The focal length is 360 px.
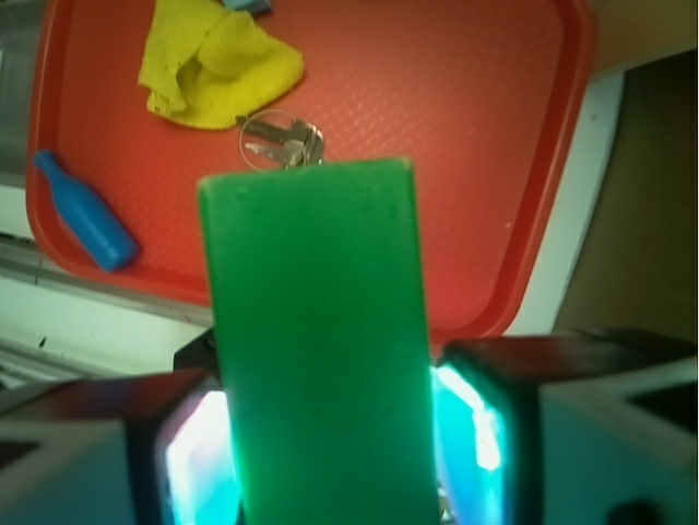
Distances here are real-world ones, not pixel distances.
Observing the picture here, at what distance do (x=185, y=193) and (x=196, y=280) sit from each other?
2.85 inches

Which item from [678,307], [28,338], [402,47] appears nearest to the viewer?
[678,307]

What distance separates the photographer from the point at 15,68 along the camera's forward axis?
278 millimetres

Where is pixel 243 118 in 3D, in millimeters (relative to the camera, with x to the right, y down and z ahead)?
(-67, -113, 269)

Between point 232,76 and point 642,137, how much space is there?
0.30 metres

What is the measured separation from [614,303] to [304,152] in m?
0.26

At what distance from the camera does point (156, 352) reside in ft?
1.06

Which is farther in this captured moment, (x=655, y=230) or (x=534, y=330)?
(x=534, y=330)

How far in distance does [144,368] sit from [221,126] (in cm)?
22.8

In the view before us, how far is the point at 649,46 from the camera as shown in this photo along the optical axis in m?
0.18

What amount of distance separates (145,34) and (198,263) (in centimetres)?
18.4

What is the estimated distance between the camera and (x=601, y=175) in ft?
0.89

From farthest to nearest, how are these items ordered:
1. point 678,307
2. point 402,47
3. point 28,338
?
1. point 28,338
2. point 402,47
3. point 678,307

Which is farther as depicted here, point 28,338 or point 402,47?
point 28,338

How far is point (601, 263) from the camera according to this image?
0.871 ft

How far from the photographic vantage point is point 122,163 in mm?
287

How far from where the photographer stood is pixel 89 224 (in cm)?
27.0

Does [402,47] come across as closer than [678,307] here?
No

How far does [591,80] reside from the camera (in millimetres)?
238

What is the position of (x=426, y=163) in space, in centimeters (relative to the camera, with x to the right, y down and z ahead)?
(7.1, -7.8, 26.9)

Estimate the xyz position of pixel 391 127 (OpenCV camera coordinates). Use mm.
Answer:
(44, -104, 266)

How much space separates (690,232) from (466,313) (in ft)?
0.52

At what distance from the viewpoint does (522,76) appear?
0.25 metres
